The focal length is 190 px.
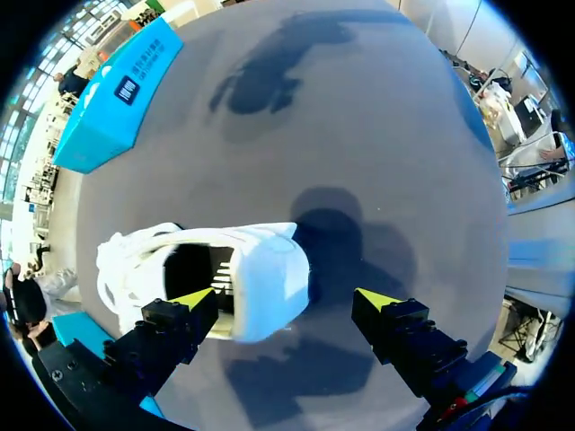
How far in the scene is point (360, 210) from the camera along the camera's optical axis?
0.18 meters

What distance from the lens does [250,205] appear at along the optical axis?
199 mm

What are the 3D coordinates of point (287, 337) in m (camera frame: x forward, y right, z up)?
(0.176, 0.001, -0.125)

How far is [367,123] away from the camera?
0.19m

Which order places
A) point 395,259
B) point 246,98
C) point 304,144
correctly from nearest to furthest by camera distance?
point 395,259 < point 304,144 < point 246,98

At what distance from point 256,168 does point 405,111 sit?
20.7cm

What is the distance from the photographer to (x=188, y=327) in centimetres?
6.4

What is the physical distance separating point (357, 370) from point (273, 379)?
10.0 cm

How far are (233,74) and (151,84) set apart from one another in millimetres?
216

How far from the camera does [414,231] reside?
0.17 metres

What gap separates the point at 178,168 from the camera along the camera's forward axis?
0.738 feet

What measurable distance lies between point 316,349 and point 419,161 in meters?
0.24

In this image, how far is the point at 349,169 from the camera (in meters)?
0.19

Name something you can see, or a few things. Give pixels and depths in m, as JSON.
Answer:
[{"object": "shoe", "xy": [212, 275], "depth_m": 0.153}]

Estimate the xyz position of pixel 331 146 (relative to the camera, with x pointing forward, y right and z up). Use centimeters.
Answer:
(19.2, 4.9, 8.0)

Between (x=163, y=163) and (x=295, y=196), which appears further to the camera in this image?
(x=163, y=163)

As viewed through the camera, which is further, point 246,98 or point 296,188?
point 246,98

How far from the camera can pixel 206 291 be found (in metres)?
0.09
